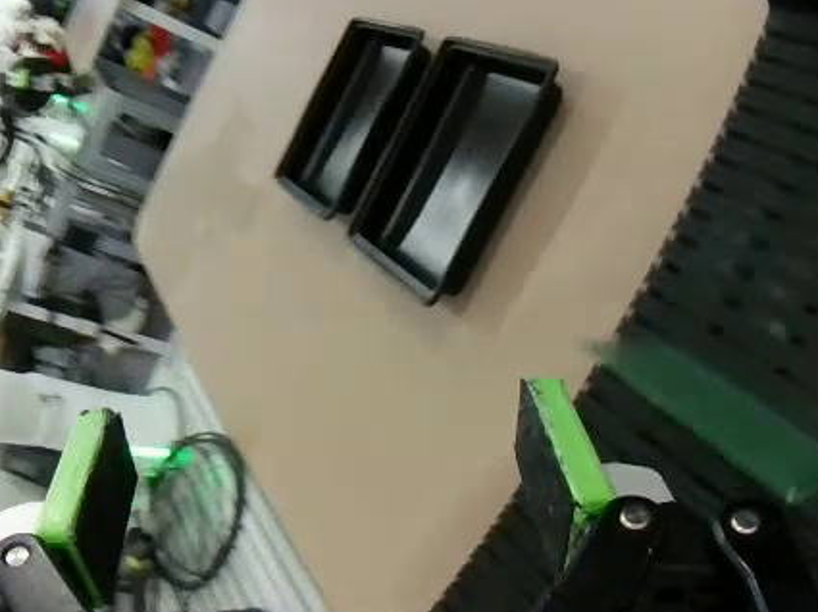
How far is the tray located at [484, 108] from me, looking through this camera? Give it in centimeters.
From the lens, the tray located at [484, 108] is about 54 centimeters away.

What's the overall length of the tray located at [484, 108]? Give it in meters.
The estimated length of the tray located at [484, 108] is 0.19 meters.

